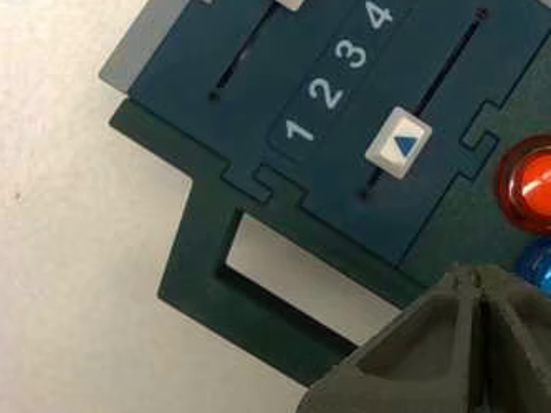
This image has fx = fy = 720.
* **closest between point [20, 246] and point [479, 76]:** Point [479, 76]
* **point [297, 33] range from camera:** 0.221 m
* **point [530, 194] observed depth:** 0.213 m
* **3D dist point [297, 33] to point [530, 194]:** 0.088 m
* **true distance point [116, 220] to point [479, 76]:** 0.131 m
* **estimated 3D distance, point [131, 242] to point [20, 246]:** 0.036 m
